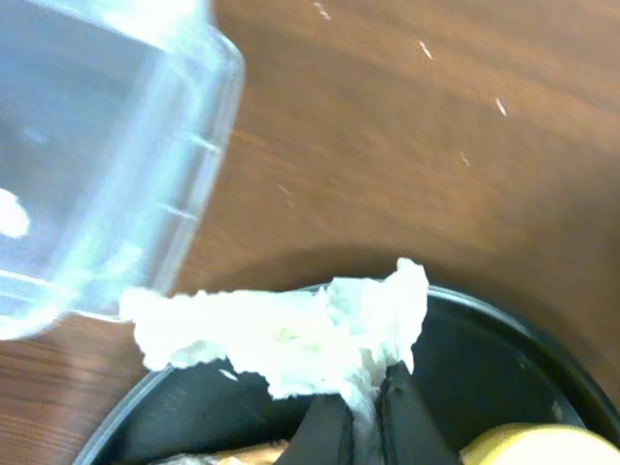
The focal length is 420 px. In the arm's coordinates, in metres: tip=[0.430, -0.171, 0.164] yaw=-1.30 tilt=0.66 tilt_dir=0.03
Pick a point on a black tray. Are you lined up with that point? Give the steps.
Black tray: at (499, 376)
Spot straight below the gripper: (320, 337)
Error right in the image: about 0.118 m
Error up in the image: about -0.024 m
Image right, in the arm's axes = (cos(yaw), sin(yaw)) = (cos(-1.30), sin(-1.30)) = (0.267, -0.964)
Image up, in the arm's axes = (-sin(yaw), cos(yaw)) = (0.964, 0.267)
Move = error right * image right + error up * image up = 0.118 * (0.267, -0.964) + (-0.024) * (0.964, 0.267) = (0.008, -0.120) m
Goal = tip + move = (0.430, -0.171) + (0.008, -0.120) = (0.438, -0.291) m
Length of the move = sqrt(0.008^2 + (-0.120)^2) = 0.120 m
Lined up (within 0.02 m)? 0.120 >= 0.02, so no
